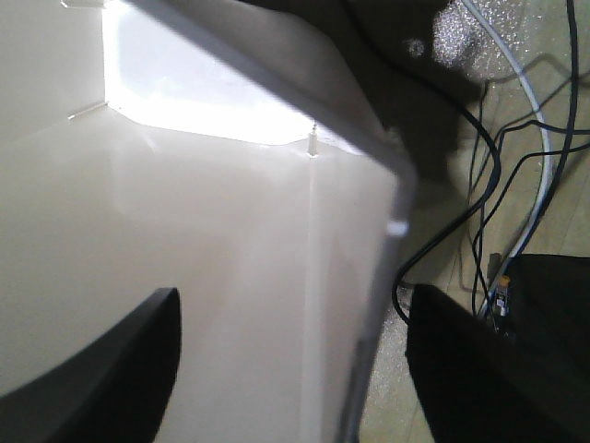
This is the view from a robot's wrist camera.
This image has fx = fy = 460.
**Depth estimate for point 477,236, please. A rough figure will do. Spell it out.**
six hundred seventeen millimetres

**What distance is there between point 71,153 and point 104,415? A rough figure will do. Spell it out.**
four hundred fourteen millimetres

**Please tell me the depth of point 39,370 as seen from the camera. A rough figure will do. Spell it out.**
two hundred thirty-two millimetres

